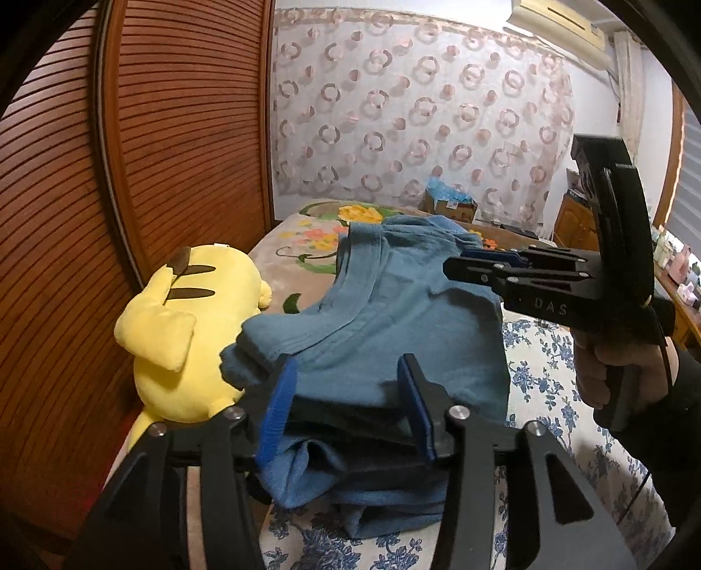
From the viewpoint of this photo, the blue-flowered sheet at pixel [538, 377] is 0.245 m away.
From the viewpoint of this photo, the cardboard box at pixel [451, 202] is 1.641 m away.
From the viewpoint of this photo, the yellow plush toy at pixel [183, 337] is 0.312 m away.
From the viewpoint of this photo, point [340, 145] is 1.715 m away.
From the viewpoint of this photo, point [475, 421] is 0.066 m away.
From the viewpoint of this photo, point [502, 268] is 0.147 m away.
